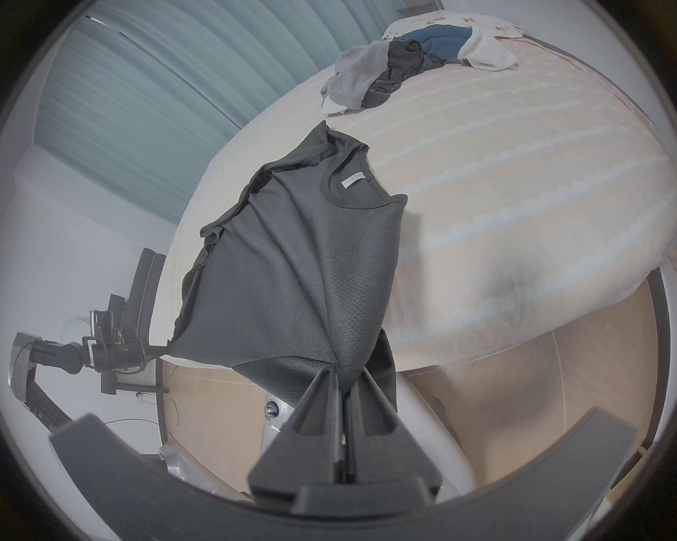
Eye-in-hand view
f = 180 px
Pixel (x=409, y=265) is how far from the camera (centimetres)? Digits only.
17.1

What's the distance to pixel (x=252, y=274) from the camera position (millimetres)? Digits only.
277

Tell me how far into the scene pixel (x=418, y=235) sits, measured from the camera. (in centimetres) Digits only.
17.6

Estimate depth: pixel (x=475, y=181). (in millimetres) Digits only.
159

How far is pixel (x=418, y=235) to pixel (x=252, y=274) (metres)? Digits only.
0.245

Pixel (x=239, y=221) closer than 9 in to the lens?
no

